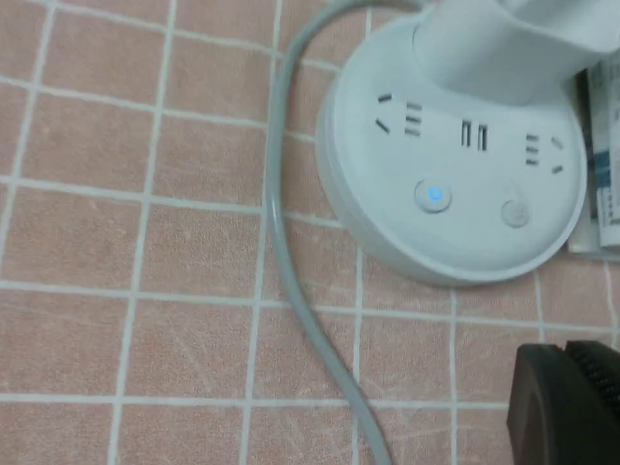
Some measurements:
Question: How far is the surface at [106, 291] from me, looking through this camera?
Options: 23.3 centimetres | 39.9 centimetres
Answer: 23.3 centimetres

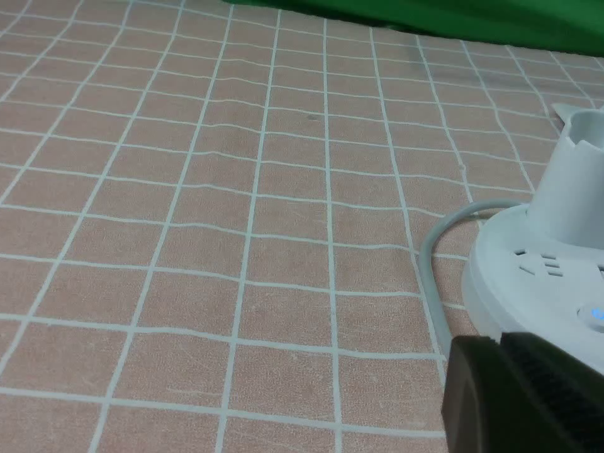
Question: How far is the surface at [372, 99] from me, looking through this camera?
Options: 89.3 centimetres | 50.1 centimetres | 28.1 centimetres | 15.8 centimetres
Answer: 50.1 centimetres

